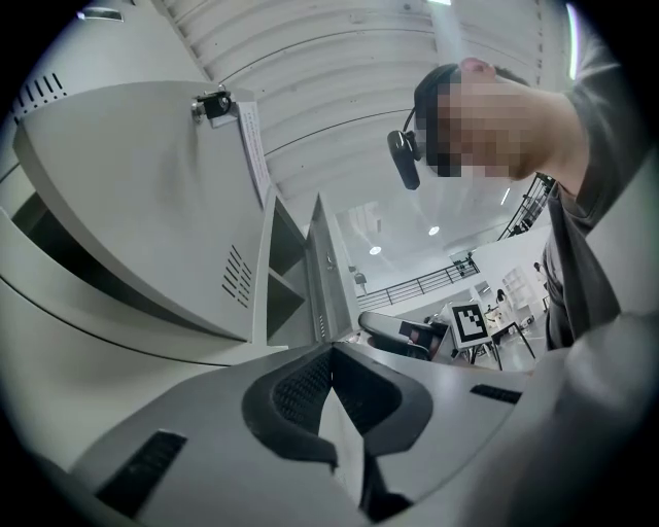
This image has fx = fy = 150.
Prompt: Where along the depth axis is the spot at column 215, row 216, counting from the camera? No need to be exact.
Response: I'd estimate 14 centimeters.

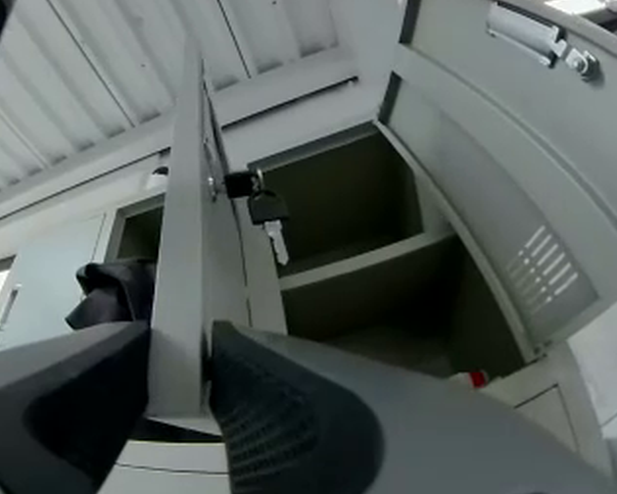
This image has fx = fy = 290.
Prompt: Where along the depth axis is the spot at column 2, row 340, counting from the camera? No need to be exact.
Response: I'd estimate 38 centimeters.

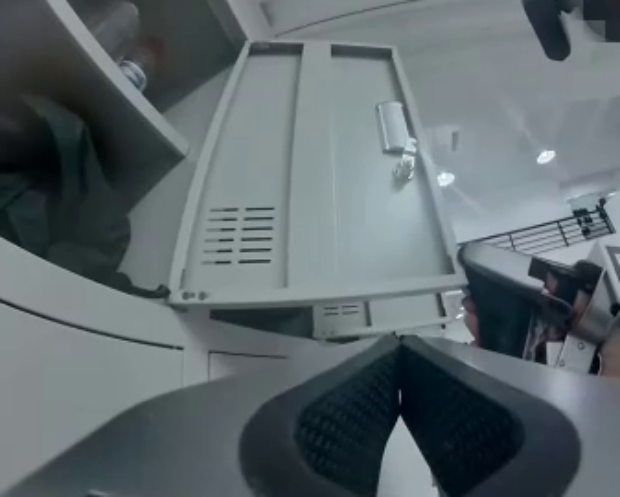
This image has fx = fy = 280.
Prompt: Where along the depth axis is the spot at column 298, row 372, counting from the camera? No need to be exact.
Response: I'd estimate 9 centimeters.

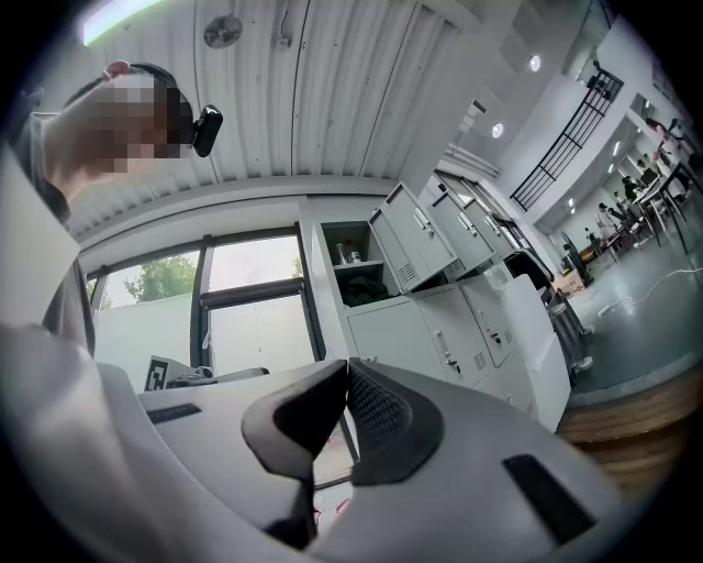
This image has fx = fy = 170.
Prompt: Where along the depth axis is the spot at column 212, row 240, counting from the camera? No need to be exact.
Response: I'd estimate 140 centimeters.

